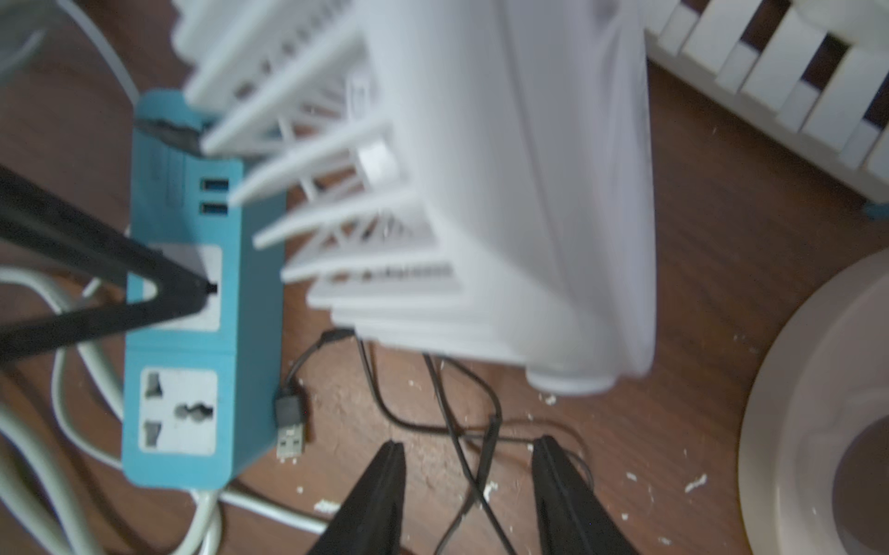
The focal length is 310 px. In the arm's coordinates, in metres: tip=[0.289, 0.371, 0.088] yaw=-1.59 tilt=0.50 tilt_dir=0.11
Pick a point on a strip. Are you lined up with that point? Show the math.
Strip: at (192, 336)
Going straight down, the gripper lands at: (469, 389)
Offset right in the image ≈ -0.118 m
Offset up in the image ≈ 0.028 m
Image right, in the arm's axes = (cos(yaw), sin(yaw)) = (cos(-1.59), sin(-1.59)) = (-0.019, -1.000)
Image up, in the arm's axes = (-sin(yaw), cos(yaw)) = (1.000, -0.019)
Move = offset right * image right + offset up * image up = -0.118 * (-0.019, -1.000) + 0.028 * (1.000, -0.019) = (0.030, 0.117) m
Target = tip + move = (0.289, 0.371) + (0.030, 0.117) = (0.319, 0.488) m
Length of the move = sqrt(0.030^2 + 0.117^2) = 0.121 m
Lined up (within 0.02 m)? 0.121 >= 0.02, so no
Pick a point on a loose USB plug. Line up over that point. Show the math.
Loose USB plug: at (291, 417)
Going straight down, the gripper lands at: (469, 389)
Offset right in the image ≈ -0.091 m
Offset up in the image ≈ -0.015 m
Image right, in the arm's axes = (cos(yaw), sin(yaw)) = (cos(-1.59), sin(-1.59)) = (-0.019, -1.000)
Image up, in the arm's axes = (-sin(yaw), cos(yaw)) = (1.000, -0.019)
Move = offset right * image right + offset up * image up = -0.091 * (-0.019, -1.000) + (-0.015) * (1.000, -0.019) = (-0.013, 0.091) m
Target = tip + move = (0.289, 0.371) + (-0.013, 0.091) = (0.276, 0.462) m
Length of the move = sqrt((-0.013)^2 + 0.091^2) = 0.092 m
Lined up to begin with (within 0.02 m)? 0.092 >= 0.02, so no
